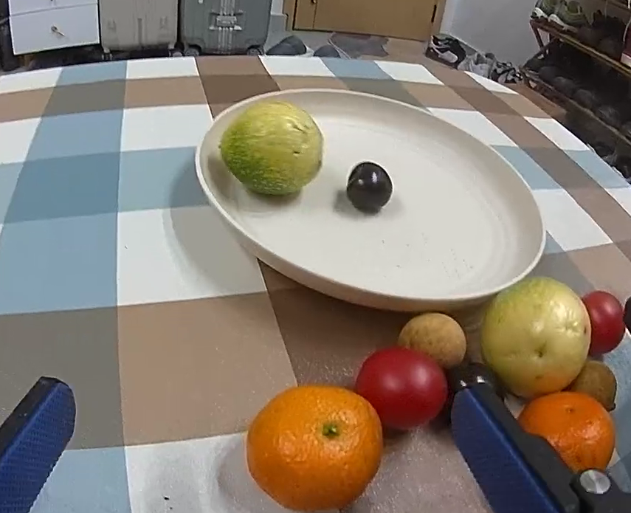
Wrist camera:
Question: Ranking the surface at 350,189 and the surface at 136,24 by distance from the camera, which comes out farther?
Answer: I think the surface at 136,24.

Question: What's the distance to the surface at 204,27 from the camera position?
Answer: That's 150 centimeters.

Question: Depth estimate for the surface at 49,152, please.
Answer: Its depth is about 25 centimeters.

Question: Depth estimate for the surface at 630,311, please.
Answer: The camera is 15 centimeters from the surface at 630,311.

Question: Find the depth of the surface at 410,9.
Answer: 222 centimeters from the camera.

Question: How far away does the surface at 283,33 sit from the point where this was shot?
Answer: 201 centimeters or so.

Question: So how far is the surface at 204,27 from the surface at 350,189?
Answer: That's roughly 155 centimeters.

